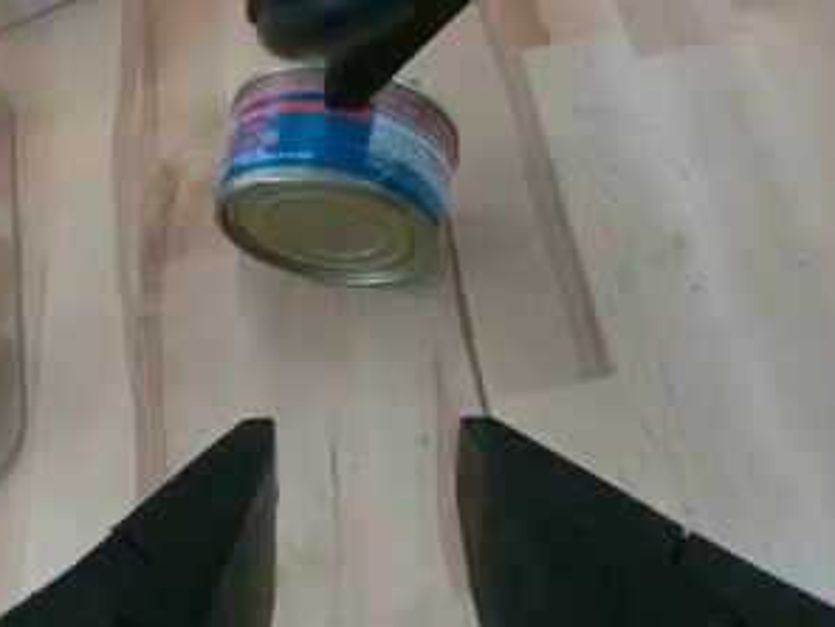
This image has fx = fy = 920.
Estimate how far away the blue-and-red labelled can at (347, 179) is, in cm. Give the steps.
Actual size ≈ 7.4 cm
Endpoints: (225, 157), (444, 198)
Size in the image = √((444 - 225)² + (198 - 157)²) = 223 px
Distance from the camera = focal length · actual size / size in the image = 920 · 7.4 / 223 = 30.5 cm
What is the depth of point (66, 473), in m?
0.351
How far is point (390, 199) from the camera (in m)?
0.293
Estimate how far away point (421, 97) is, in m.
0.306
